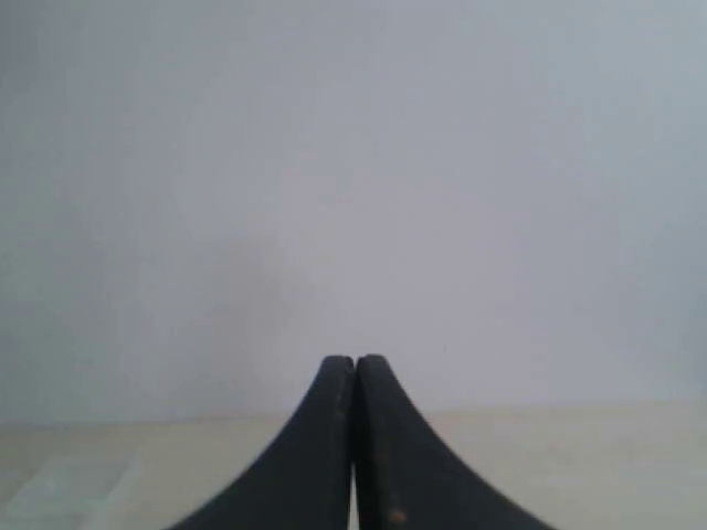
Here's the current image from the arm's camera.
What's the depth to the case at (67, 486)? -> 0.511 metres
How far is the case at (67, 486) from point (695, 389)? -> 0.677 metres
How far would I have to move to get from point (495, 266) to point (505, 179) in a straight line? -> 0.097 metres
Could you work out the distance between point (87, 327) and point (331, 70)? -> 0.385 metres
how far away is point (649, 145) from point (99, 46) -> 0.576 metres
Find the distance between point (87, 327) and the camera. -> 0.605 metres
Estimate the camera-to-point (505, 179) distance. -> 0.587 metres
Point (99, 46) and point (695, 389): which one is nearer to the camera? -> point (99, 46)
